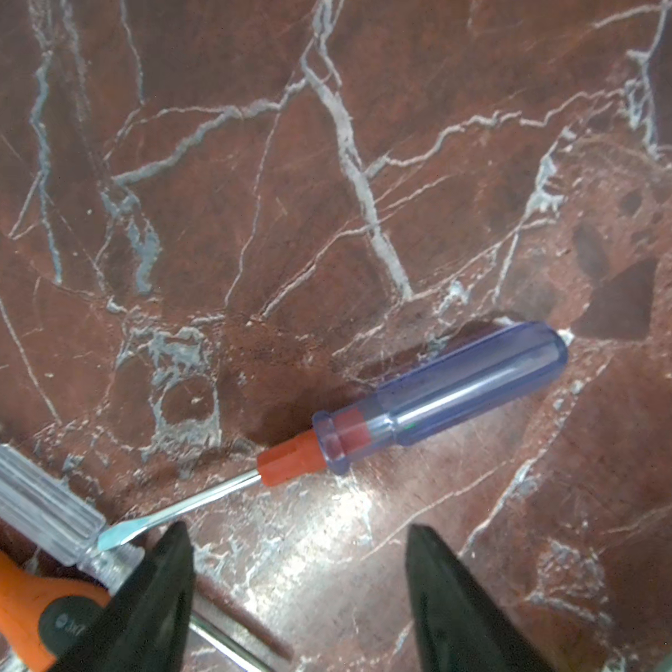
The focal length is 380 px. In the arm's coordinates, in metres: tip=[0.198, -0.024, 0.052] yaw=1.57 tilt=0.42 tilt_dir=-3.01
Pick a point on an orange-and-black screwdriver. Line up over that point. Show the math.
Orange-and-black screwdriver: at (41, 610)
Where the gripper would land: (307, 472)
Offset right in the picture ≈ -0.088 m
Offset up in the picture ≈ -0.039 m
Picture right, in the arm's axes = (cos(yaw), sin(yaw)) = (cos(1.57), sin(1.57)) = (0.001, 1.000)
Picture up, in the arm's axes = (-sin(yaw), cos(yaw)) = (-1.000, 0.001)
Move = offset right * picture right + offset up * picture up = -0.088 * (0.001, 1.000) + (-0.039) * (-1.000, 0.001) = (0.039, -0.088) m
Target = tip + move = (0.198, -0.024) + (0.039, -0.088) = (0.237, -0.112) m
Length of the move = sqrt(0.039^2 + (-0.088)^2) = 0.096 m
Lined up to begin with (within 0.02 m)? 0.096 >= 0.02, so no
